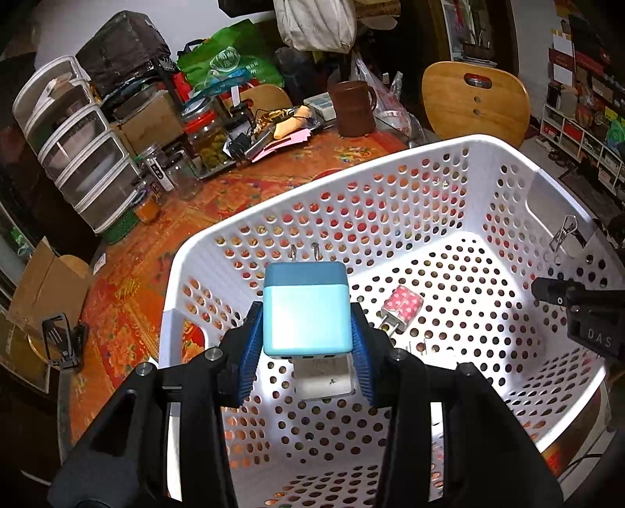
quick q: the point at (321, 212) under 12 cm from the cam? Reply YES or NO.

NO

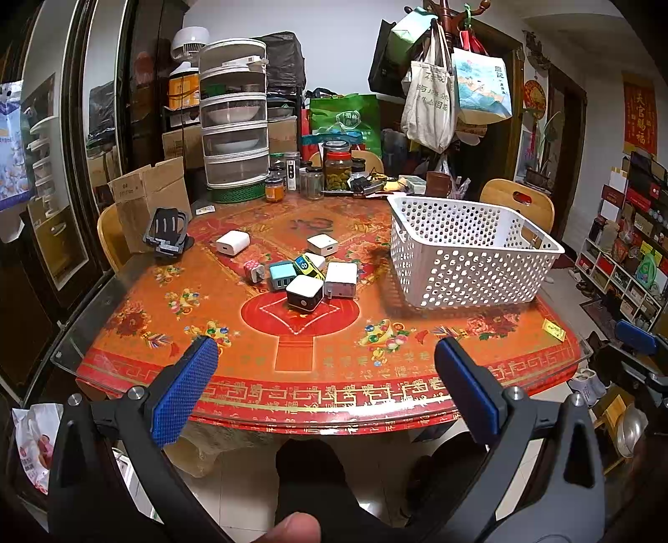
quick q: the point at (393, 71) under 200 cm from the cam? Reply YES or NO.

YES

